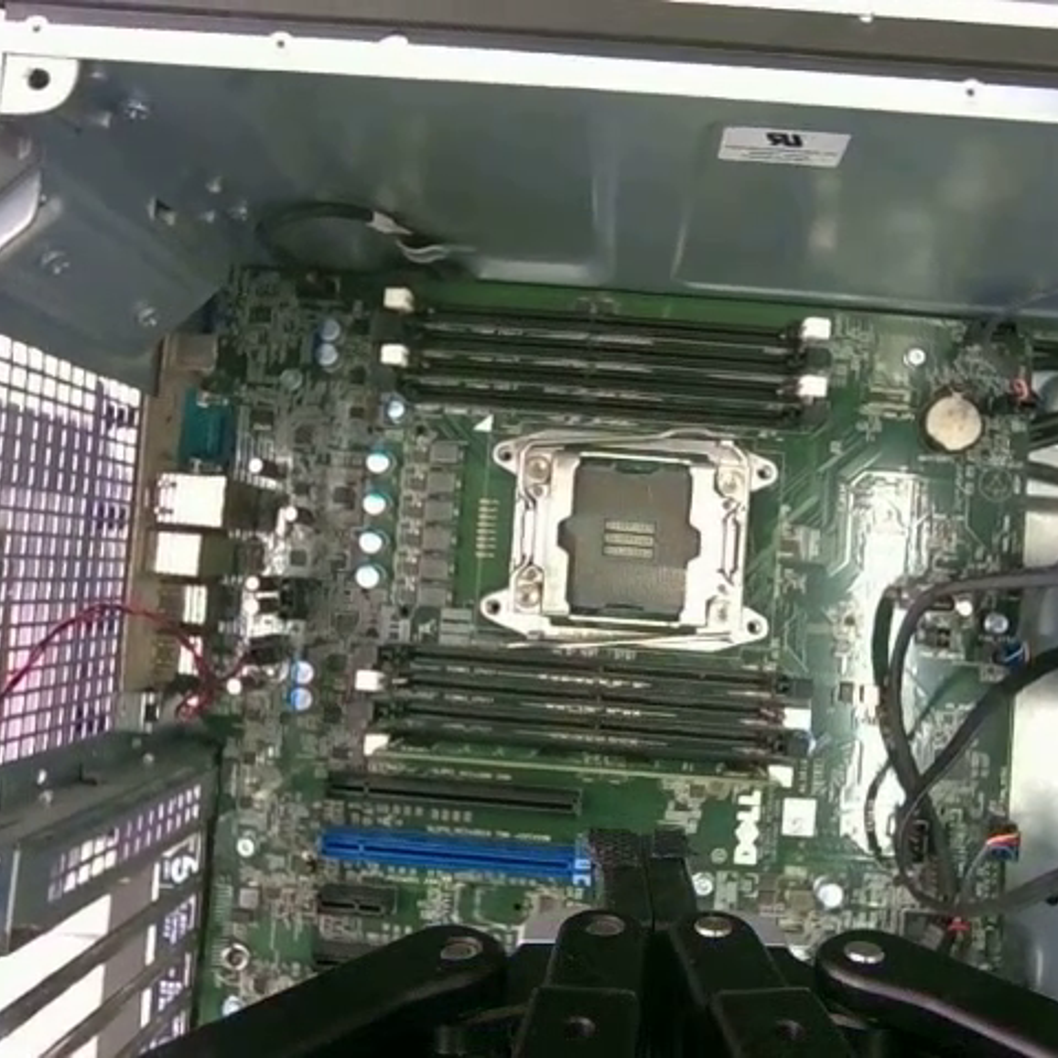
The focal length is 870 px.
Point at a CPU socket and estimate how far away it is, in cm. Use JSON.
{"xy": [631, 523], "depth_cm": 31.6}
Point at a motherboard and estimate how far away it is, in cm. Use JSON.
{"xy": [538, 560], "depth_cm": 31.2}
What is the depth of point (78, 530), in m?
0.256
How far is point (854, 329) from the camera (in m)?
0.321
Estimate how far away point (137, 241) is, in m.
0.232
